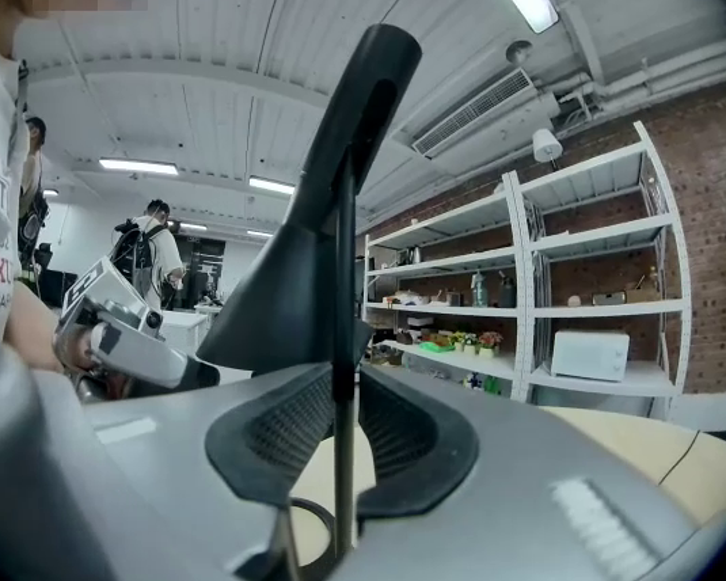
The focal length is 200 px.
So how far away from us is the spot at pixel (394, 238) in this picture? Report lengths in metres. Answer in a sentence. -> The spot at pixel (394, 238) appears at a camera distance of 2.457 m.
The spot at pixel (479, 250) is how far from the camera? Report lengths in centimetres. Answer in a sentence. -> Along the camera's viewing axis, the spot at pixel (479, 250) is 200.3 cm out.
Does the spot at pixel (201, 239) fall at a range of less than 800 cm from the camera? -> Yep.
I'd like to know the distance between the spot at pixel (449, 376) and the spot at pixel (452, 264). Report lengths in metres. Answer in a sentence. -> The direct distance between the spot at pixel (449, 376) and the spot at pixel (452, 264) works out to 1.264 m.
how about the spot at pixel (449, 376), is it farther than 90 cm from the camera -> Yep.
